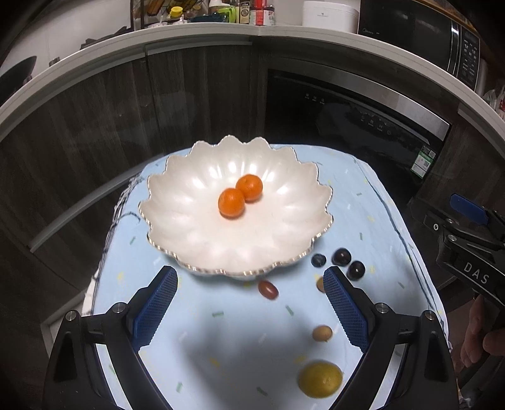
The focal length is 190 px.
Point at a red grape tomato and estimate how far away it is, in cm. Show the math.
Location: (268, 289)
Edges: (259, 281), (276, 298)
Size in pixels = sqrt((276 - 259)^2 + (298 - 281)^2) = 24 px
Real size: about 3.0 cm
Distance from the camera = focal length * real size / size in pixels = 190 * 3.0 / 24 = 23.8 cm
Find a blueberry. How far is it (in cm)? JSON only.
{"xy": [318, 260], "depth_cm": 25.9}
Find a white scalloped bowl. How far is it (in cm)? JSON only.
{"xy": [196, 227], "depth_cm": 29.8}
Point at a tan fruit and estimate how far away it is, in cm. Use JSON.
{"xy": [322, 333], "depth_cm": 18.5}
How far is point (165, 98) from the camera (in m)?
0.427
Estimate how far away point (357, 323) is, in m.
0.065
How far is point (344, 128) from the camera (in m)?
0.476
